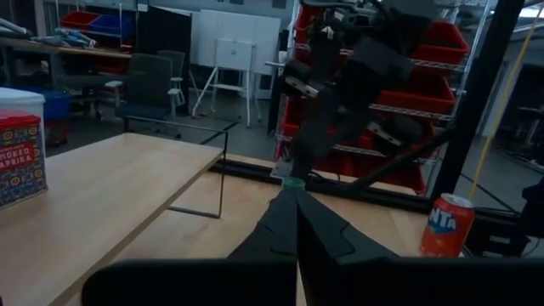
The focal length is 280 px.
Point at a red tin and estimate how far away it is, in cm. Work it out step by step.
Location: (17, 157)
Edges: (23, 111), (23, 198)
Apparent span = 198 - 111 = 87 px
Real span: about 8.6 cm
Depth = focal length * real span / apparent span = 280 * 8.6 / 87 = 27.7 cm
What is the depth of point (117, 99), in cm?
312.5
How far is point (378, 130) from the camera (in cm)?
34.8
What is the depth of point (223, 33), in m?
4.798
